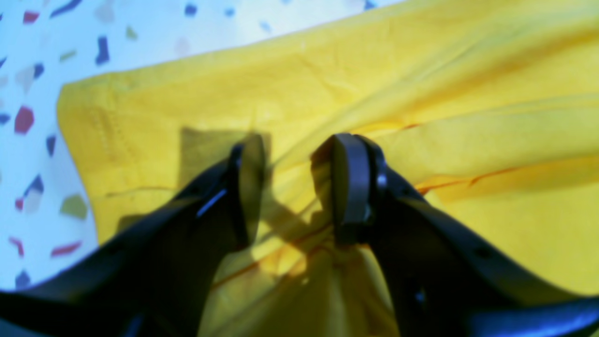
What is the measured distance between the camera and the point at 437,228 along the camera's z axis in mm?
66

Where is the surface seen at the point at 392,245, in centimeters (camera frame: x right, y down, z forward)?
(2.9, 2.5, 8.4)

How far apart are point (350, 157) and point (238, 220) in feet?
0.15

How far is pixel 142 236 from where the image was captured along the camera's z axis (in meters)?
0.06

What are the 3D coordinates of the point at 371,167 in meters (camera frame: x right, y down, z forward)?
(0.023, -0.001, 0.088)

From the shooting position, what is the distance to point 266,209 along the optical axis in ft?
0.38

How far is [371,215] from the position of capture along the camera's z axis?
8.9 cm

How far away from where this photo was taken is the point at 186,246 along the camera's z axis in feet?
0.24

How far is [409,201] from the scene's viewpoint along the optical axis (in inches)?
3.11

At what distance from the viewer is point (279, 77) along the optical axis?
12.5 centimetres

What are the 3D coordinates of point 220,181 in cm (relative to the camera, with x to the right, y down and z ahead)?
(-2.9, 0.4, 8.8)

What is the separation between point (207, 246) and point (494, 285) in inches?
2.99

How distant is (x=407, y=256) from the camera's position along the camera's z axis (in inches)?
3.04

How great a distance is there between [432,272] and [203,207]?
68 millimetres

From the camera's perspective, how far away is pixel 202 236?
7.9cm

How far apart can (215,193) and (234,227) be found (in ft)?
0.06
